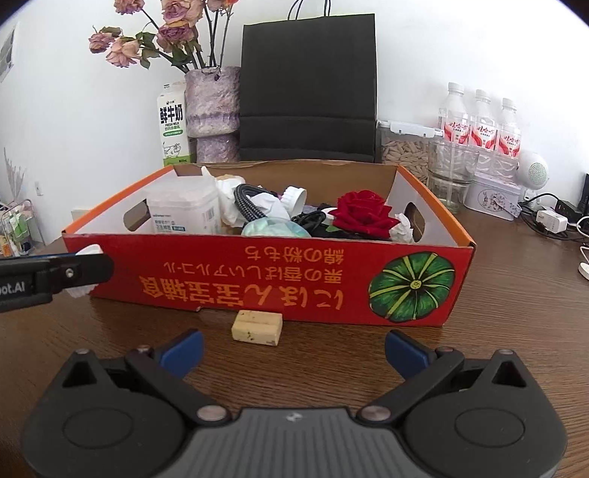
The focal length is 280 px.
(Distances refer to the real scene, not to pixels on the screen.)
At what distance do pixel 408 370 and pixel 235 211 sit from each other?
20.3 centimetres

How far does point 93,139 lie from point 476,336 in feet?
3.750

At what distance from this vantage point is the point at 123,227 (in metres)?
0.266

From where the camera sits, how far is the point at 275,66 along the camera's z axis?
1.458 ft

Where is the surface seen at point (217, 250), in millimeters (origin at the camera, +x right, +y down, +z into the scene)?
(-49, 7, 171)

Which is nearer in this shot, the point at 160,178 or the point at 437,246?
the point at 437,246

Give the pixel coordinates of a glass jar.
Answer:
(450, 175)

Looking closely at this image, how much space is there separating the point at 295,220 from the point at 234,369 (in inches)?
5.63

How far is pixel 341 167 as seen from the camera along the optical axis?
1.186 feet

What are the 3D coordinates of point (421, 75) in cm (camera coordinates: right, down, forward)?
(25.6, -34.2, 45.9)

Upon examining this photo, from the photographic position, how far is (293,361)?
166 mm

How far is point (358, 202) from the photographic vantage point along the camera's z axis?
23.0 cm

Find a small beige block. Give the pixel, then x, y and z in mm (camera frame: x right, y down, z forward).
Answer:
(256, 327), at (-25, 59, 177)

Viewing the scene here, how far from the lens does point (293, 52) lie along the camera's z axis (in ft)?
1.391

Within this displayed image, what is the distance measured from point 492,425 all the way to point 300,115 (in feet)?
1.667

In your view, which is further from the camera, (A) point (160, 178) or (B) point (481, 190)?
(B) point (481, 190)

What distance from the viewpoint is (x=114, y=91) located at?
2.176 feet

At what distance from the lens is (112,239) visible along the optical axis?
6.97 inches

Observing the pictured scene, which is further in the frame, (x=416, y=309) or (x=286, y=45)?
(x=286, y=45)
